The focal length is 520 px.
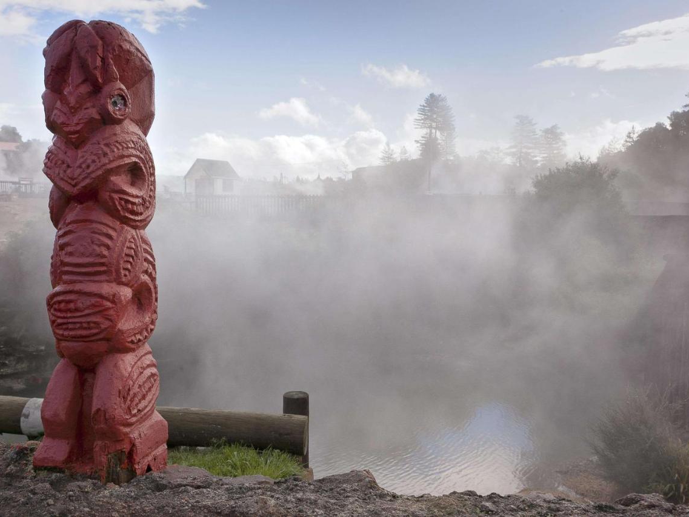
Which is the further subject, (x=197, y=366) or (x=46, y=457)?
(x=197, y=366)

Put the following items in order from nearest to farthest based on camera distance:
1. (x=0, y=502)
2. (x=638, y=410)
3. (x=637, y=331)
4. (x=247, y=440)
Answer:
1. (x=0, y=502)
2. (x=247, y=440)
3. (x=638, y=410)
4. (x=637, y=331)

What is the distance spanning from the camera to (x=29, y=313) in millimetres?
11578

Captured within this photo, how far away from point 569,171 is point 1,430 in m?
16.1

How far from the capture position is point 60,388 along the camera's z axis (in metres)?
2.60

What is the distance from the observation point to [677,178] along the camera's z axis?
974 inches

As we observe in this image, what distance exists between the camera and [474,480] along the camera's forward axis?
6747 millimetres

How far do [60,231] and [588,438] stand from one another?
8309 mm

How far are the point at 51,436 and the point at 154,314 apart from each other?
0.77 meters

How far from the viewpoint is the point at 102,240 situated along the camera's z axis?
2.58m

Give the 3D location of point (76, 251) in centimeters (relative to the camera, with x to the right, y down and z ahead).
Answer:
(-133, -4, 258)

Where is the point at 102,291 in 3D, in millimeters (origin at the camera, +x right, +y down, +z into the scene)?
(-1183, 160, 2541)

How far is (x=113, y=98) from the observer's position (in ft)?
8.64

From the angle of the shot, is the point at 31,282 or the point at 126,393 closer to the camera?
the point at 126,393

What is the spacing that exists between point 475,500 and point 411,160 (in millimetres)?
28271

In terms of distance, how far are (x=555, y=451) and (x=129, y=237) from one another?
749cm

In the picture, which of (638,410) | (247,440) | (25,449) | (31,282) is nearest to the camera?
(25,449)

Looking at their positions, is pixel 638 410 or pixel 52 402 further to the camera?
pixel 638 410

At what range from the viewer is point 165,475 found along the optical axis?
2.74 metres

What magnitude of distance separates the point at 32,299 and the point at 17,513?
35.9 feet

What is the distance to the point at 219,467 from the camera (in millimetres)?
3592

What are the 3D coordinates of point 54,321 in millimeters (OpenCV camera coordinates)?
(-1442, 314, 2594)

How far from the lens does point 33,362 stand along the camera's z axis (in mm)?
11318
